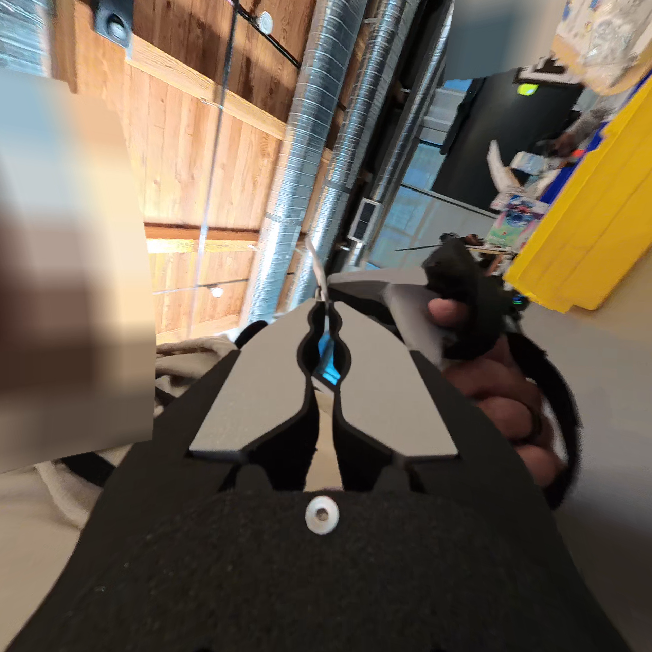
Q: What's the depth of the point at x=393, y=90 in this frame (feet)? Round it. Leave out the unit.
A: 13
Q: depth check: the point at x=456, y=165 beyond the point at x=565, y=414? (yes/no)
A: yes
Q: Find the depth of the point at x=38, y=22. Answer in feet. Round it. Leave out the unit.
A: 3
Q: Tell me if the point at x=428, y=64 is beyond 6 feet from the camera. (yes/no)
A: yes
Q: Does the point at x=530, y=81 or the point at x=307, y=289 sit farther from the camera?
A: point at x=307, y=289
